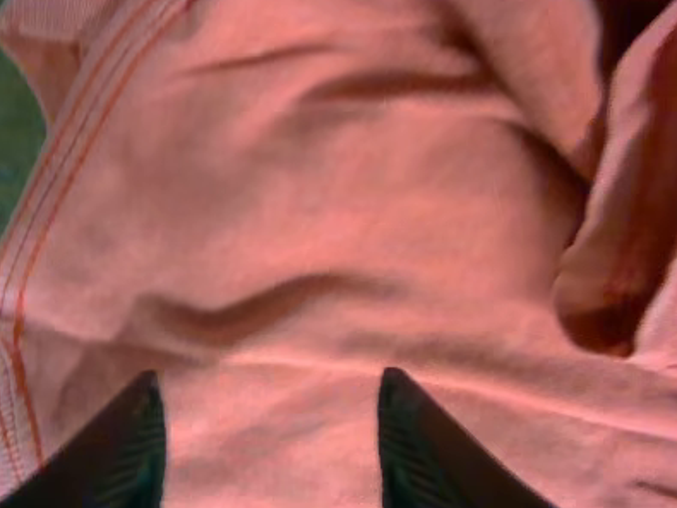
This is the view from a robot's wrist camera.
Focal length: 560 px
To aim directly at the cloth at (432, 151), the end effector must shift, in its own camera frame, up.
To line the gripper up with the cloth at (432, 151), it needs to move 0.040 metres right.
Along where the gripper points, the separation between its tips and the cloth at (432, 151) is 0.061 metres.
